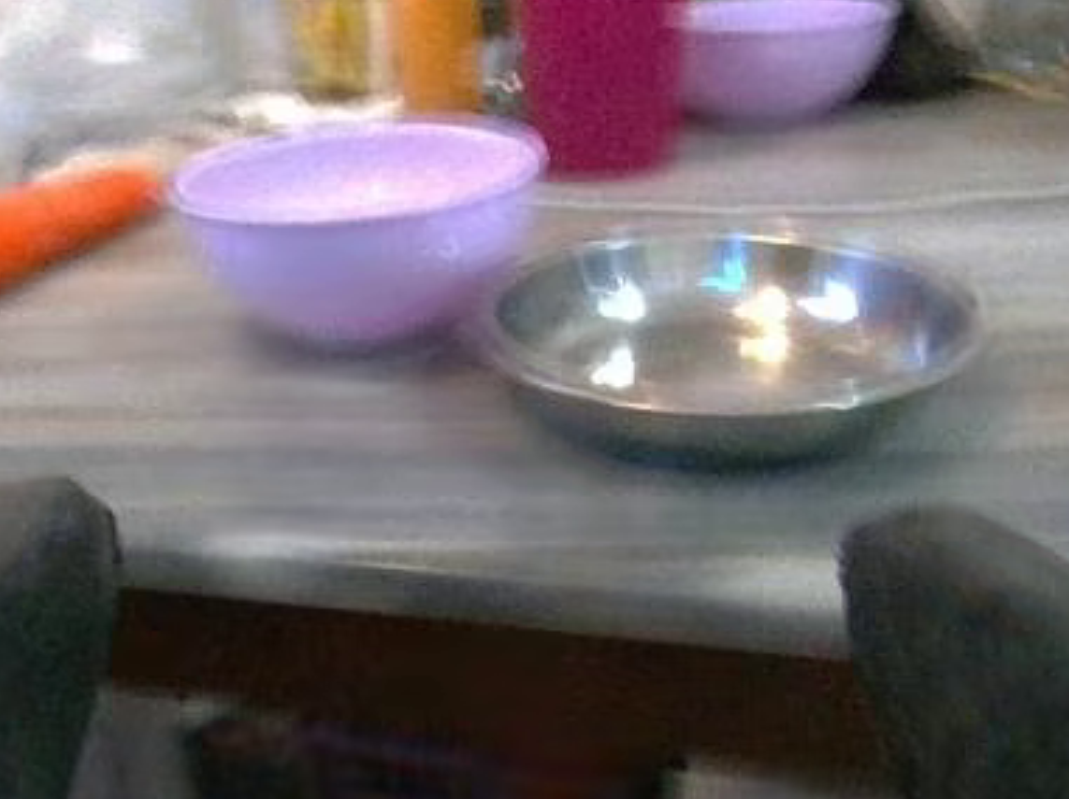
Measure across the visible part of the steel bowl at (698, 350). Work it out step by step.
Real span ~ 14.4 cm
Edges: (486, 350), (972, 350)
Span in the image = 972 - 486 = 486 px
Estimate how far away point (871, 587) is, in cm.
9.8
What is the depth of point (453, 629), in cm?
31.1
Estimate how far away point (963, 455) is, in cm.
34.8
